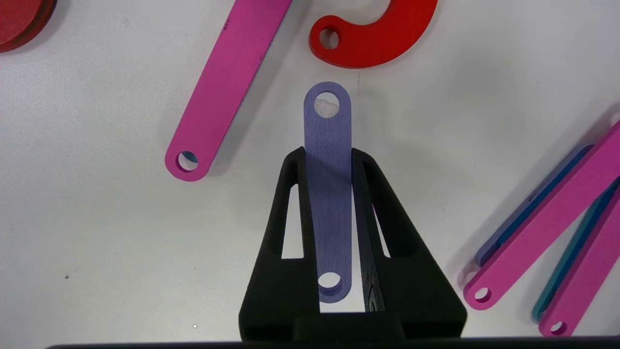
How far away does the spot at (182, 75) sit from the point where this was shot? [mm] 140
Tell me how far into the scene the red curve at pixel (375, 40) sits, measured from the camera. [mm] 138
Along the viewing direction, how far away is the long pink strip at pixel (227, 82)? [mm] 134
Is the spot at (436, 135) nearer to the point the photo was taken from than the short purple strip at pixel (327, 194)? no
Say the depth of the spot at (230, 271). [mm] 165
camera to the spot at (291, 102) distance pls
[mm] 147
